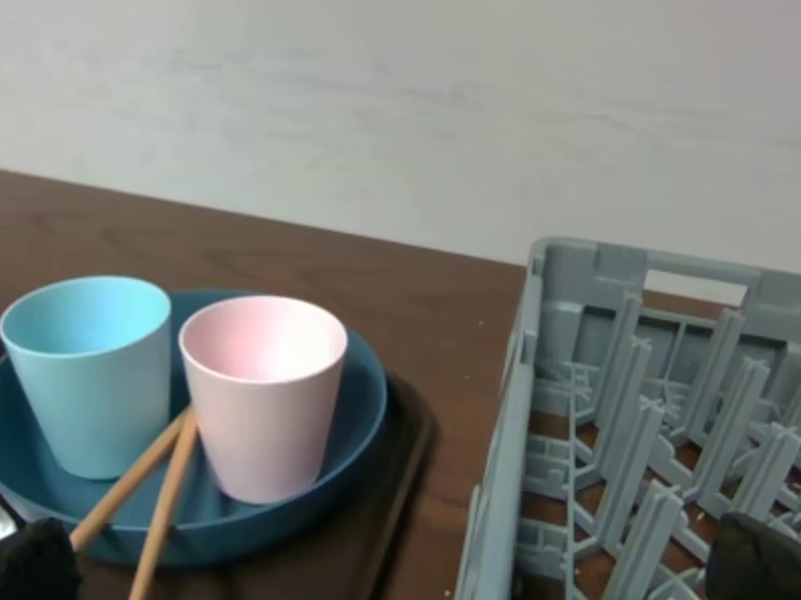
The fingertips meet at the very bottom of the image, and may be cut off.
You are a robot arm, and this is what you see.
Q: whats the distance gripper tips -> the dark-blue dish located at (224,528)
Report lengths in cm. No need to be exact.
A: It measures 19 cm.
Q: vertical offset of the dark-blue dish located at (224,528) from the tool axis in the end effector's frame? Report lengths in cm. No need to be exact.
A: It's 11 cm down.
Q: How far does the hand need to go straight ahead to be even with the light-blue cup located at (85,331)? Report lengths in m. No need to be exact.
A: 0.23 m or so.
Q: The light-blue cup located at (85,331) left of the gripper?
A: Yes.
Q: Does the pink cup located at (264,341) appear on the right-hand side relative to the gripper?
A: No.
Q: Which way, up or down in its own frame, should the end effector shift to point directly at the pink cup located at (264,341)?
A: Move the gripper down.
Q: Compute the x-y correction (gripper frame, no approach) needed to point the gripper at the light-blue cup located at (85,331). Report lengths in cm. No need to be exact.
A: Move 15 cm left and 6 cm down.
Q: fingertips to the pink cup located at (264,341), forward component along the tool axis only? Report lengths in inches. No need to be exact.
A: It's 9 in.
